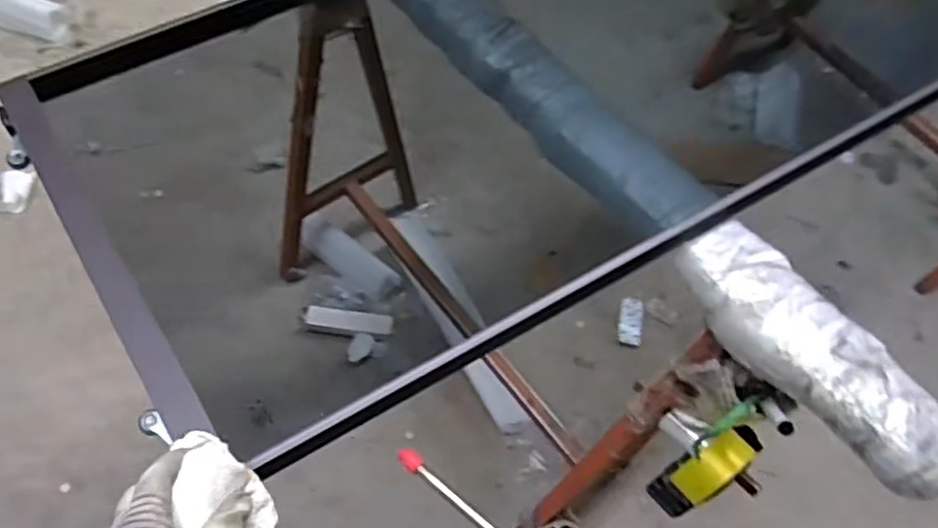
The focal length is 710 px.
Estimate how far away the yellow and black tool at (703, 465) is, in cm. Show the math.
Opposite edges: (651, 498), (759, 439)
Real size across the line of sight ~ 16.3 cm
Size in pixels = sqrt((759 - 651)**2 + (498 - 439)**2) = 123 px
Depth = focal length * real size / size in pixels = 710 * 16.3 / 123 = 94.1 cm
